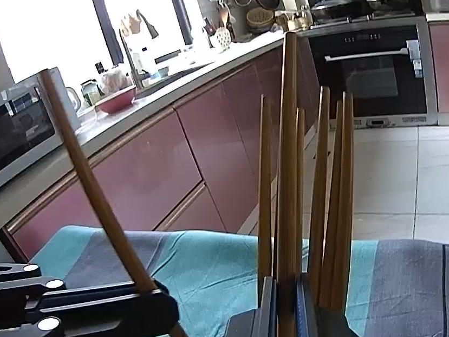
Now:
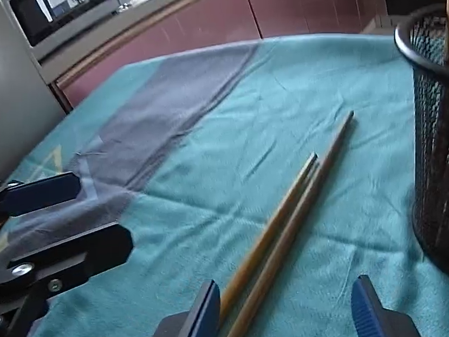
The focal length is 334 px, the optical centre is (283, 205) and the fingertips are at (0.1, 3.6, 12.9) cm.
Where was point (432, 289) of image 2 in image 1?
out of view
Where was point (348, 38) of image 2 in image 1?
[234, 240]
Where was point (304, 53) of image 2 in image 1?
[199, 256]
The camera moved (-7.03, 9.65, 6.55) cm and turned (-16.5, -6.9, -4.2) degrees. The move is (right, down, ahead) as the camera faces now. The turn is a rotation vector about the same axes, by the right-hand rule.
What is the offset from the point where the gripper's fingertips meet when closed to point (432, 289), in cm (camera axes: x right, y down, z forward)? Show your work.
In image 1: out of view, so can't triangulate
Depth by eye ≈ 13.3 cm
Right of the camera ≈ 6.6 cm
Down from the camera ≈ 3.7 cm
Offset = (right, down, depth) − fingertips = (6.6, 3.7, 13.3) − (0.1, 3.6, 12.9) = (6.5, 0.1, 0.4) cm
Between the fingers? no
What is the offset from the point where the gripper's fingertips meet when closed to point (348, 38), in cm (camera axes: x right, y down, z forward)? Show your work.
In image 1: (234, 240)
Lens distortion: too large to triangulate
Depth by eye ≈ 29.6 cm
Right of the camera ≈ 6.4 cm
Down from the camera ≈ -16.4 cm
Offset = (right, down, depth) − fingertips = (6.4, -16.4, 29.6) − (0.1, 3.6, 12.9) = (6.3, -20.0, 16.7) cm
Between the fingers? no
